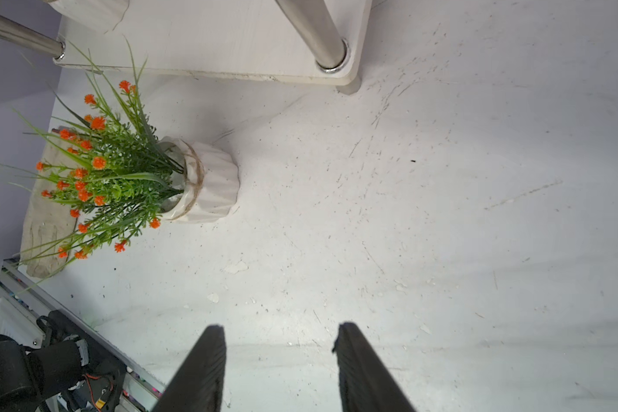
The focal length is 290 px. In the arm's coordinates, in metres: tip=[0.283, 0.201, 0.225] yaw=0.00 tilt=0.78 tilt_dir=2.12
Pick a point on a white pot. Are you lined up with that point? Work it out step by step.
White pot: pixel (211, 172)
Going straight down, the gripper lands at: (380, 269)
Offset right in the picture ~ -0.161 m
Offset up in the picture ~ 0.089 m
Picture right, in the arm's axes = (cos(yaw), sin(yaw)) = (cos(0.00), sin(0.00)) = (1.000, 0.000)
Picture up, in the arm's axes = (-sin(yaw), cos(yaw)) = (0.000, 1.000)
Move = offset right * picture right + offset up * picture up = -0.161 * (1.000, 0.000) + 0.089 * (0.000, 1.000) = (-0.161, 0.089) m
Goal = tip + move = (0.283, 0.201) + (-0.161, 0.089) = (0.122, 0.290) m
Length of the move = sqrt((-0.161)**2 + 0.089**2) = 0.184 m
Lined up (within 0.02 m)? 0.184 >= 0.02, so no
